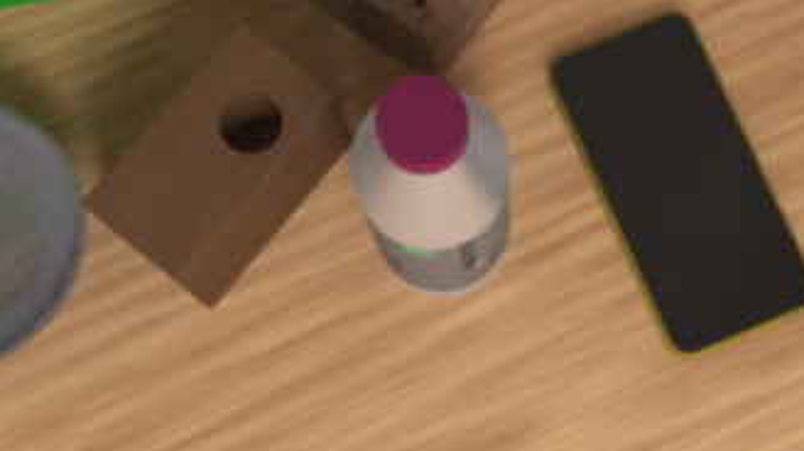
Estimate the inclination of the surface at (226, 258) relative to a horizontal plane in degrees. 90°
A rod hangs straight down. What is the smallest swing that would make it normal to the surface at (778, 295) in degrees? 0°
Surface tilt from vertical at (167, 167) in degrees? 90°
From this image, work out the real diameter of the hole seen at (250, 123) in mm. 25 mm
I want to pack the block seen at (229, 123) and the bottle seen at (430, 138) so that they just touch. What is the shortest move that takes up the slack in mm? 28 mm
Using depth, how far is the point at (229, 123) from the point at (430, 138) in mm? 148 mm
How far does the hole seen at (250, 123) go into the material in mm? 29 mm
